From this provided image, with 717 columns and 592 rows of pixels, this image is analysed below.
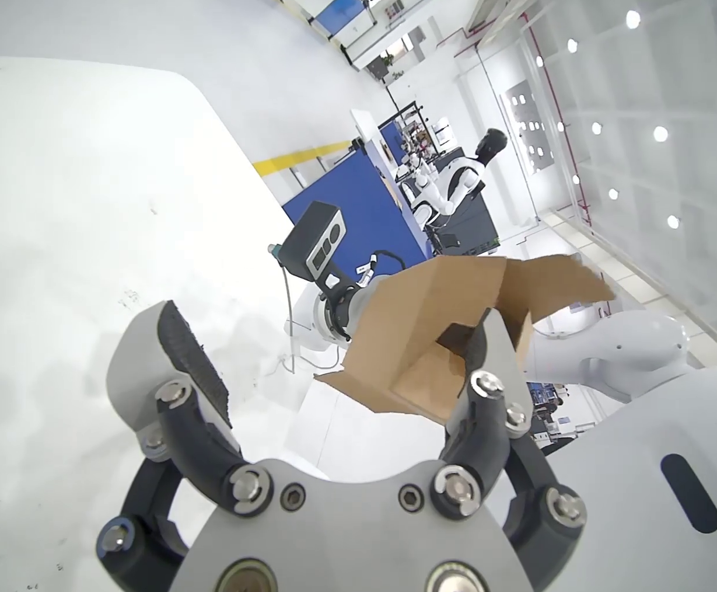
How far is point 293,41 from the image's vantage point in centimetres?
365.2

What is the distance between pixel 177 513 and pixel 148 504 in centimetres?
28.3

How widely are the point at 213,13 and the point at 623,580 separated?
361.4 centimetres

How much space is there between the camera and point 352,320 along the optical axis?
28.9 cm

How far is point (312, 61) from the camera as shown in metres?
4.025

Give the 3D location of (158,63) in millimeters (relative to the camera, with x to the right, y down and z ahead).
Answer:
(-1132, -1320, 1473)

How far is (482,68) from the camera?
18.236 ft

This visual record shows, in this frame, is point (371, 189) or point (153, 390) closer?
point (153, 390)

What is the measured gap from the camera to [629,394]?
15.36 inches

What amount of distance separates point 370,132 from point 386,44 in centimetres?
491.1

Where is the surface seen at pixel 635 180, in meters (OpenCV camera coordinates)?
(4.672, -1.955, 4.514)

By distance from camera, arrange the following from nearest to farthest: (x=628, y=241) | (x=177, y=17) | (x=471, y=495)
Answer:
(x=471, y=495) < (x=177, y=17) < (x=628, y=241)

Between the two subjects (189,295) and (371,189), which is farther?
(371,189)

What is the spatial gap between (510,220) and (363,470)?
645.6cm

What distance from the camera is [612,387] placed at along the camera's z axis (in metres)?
0.411

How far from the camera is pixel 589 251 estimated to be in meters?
5.669

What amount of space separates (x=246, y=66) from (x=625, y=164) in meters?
5.962

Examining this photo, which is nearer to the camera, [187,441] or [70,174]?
[187,441]

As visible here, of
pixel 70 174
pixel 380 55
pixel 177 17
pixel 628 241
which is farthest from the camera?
pixel 380 55

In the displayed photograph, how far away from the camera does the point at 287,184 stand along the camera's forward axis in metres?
2.100

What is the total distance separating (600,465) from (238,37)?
355.9 centimetres

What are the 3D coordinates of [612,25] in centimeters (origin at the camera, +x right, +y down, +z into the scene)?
(361.7, -385.9, 357.2)

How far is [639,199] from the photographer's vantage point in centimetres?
457.8
